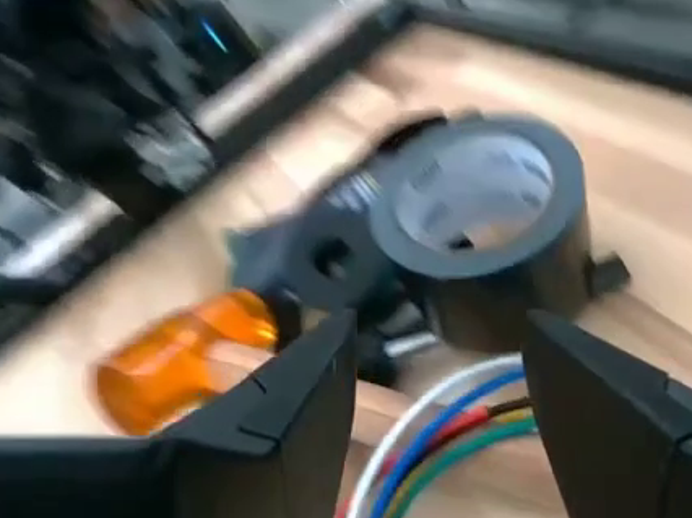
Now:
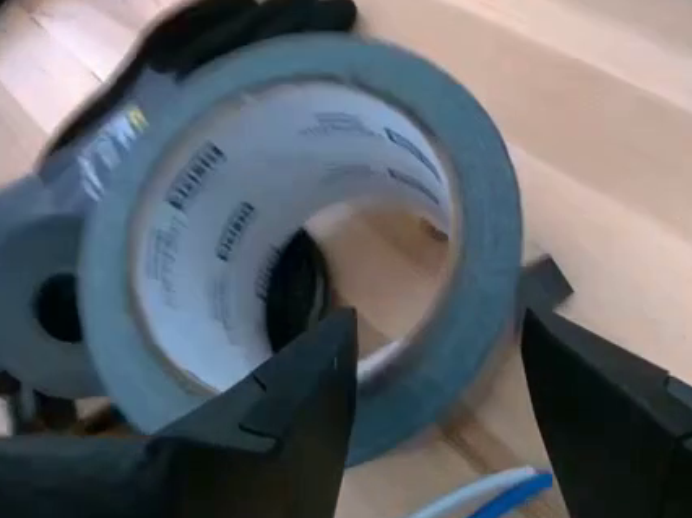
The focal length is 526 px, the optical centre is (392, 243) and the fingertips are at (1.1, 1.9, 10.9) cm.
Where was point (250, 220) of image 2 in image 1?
[442, 214]
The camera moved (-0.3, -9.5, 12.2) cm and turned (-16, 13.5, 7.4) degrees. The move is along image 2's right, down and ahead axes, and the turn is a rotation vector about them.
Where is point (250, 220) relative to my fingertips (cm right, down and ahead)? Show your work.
Same point in image 1: (442, 214)
Lens distortion: small
Corrected for the turn = (442, 214) rotated by (16, -13.5, -7.4) degrees = (302, 61)
Disparity in y = 61 − 220 = -159 px
Pixels from centre = 61 − 243 = -182 px
Depth = (focal length × move down − pixels from centre × move ahead) / disparity = (526 × (-9.5) − (-182) × 12.2) / (-159) = (-4997 − (-2220.4)) / (-159) = -2776.6 / (-159) = 17.5 cm
Right of the camera = (x − centre x) × depth / focal length = (250 − 392) × 17.5 / 526 = -4.7 cm
Down from the camera = (y − centre y) × depth / focal length = (220 − 243) × 17.5 / 526 = -0.8 cm
Offset = (right, down, depth) − fingertips = (-4.7, -0.8, 17.5) − (1.1, 1.9, 10.9) = (-5.8, -2.7, 6.6) cm
Between the fingers? no
